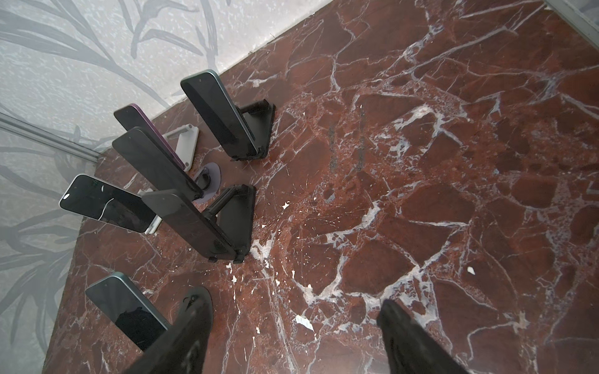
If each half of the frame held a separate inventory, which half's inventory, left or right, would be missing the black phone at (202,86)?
Right

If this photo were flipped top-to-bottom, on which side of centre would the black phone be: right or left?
Left

